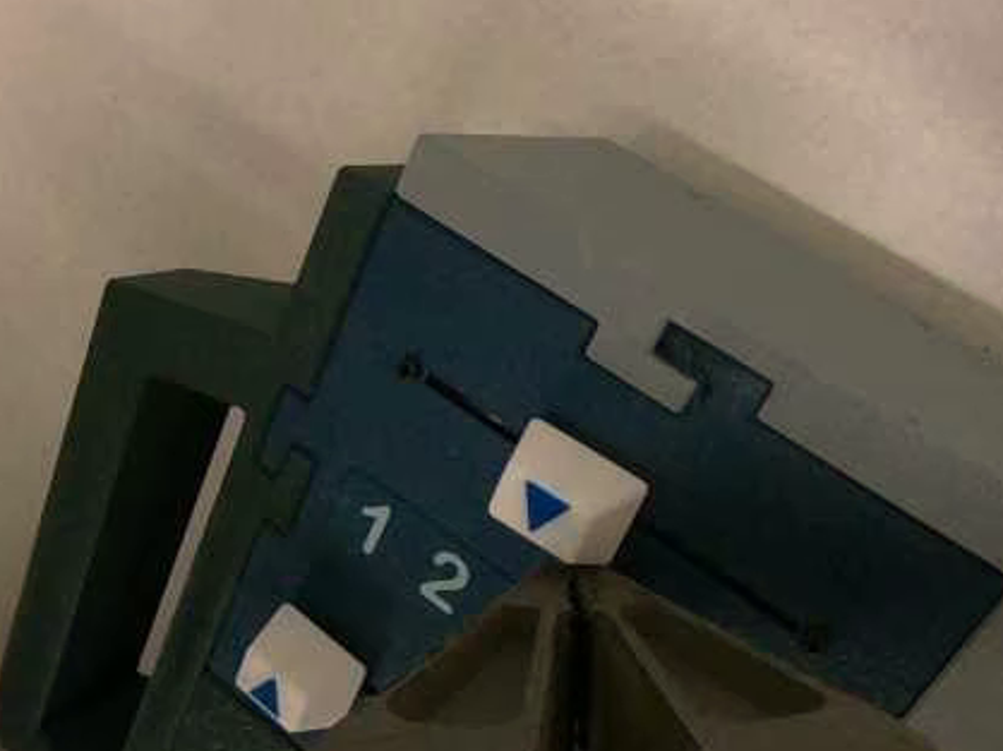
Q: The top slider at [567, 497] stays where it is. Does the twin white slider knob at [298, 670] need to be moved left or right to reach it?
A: Right.
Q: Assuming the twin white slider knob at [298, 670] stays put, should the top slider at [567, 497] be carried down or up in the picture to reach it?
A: Down.
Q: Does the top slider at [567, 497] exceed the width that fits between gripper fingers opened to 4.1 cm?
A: No.
